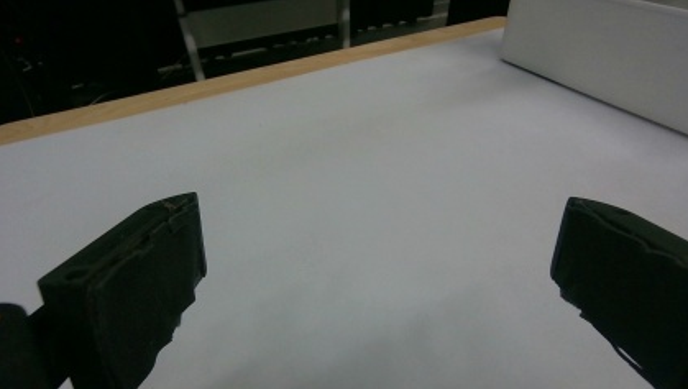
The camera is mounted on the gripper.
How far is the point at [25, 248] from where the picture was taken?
roughly 0.229 m
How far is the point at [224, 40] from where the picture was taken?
roughly 1.599 m
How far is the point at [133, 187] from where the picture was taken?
roughly 0.274 m
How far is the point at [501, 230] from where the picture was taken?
roughly 0.238 m
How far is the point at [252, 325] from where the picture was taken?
roughly 0.188 m
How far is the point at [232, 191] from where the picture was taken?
roughly 0.270 m
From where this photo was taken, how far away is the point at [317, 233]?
roughly 0.237 m
